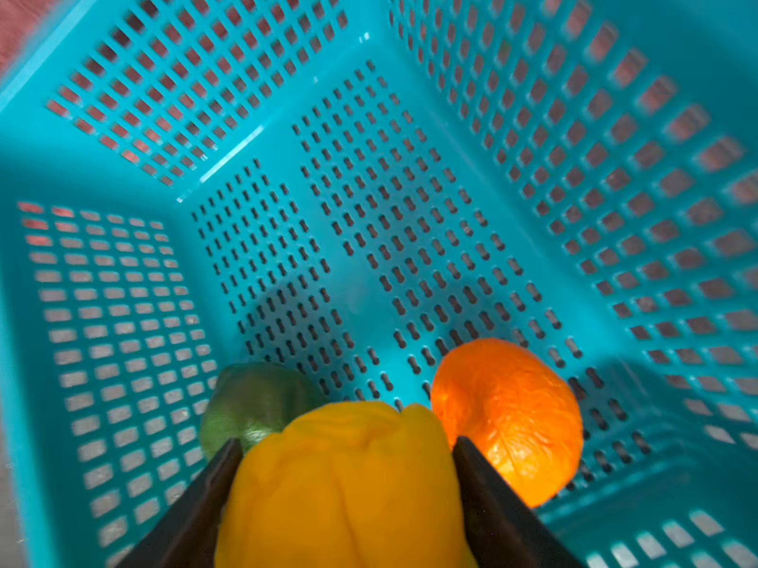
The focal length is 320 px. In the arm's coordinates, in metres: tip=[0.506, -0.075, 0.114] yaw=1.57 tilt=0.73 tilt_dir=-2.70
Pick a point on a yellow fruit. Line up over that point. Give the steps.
Yellow fruit: pixel (337, 507)
Spot straight below the gripper: (339, 457)
Gap right in the image ~ 0.009 m
Gap up in the image ~ -0.001 m
Image right, in the arm's axes = (cos(yaw), sin(yaw)) = (cos(1.57), sin(1.57)) = (0.001, 1.000)
Image up, in the arm's axes = (-sin(yaw), cos(yaw)) = (-1.000, 0.001)
Move = gap right * image right + gap up * image up = 0.009 * (0.001, 1.000) + (-0.001) * (-1.000, 0.001) = (0.001, 0.009) m
New position = tip + move = (0.506, -0.075) + (0.001, 0.009) = (0.507, -0.066) m
Length of the move = sqrt(0.001**2 + 0.009**2) = 0.009 m
Lined up before the move (within 0.02 m)? 0.009 < 0.02, so yes
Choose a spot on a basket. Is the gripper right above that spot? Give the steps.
Basket: pixel (115, 305)
Spot straight below the gripper: (339, 457)
Gap right in the image ~ -0.145 m
Gap up in the image ~ 0.050 m
Image right, in the arm's axes = (cos(yaw), sin(yaw)) = (cos(1.57), sin(1.57)) = (0.001, 1.000)
Image up, in the arm's axes = (-sin(yaw), cos(yaw)) = (-1.000, 0.001)
Move = gap right * image right + gap up * image up = -0.145 * (0.001, 1.000) + 0.050 * (-1.000, 0.001) = (-0.050, -0.145) m
New position = tip + move = (0.506, -0.075) + (-0.050, -0.145) = (0.456, -0.220) m
Length of the move = sqrt((-0.050)**2 + (-0.145)**2) = 0.153 m
Lined up (within 0.02 m)? 0.153 >= 0.02, so no
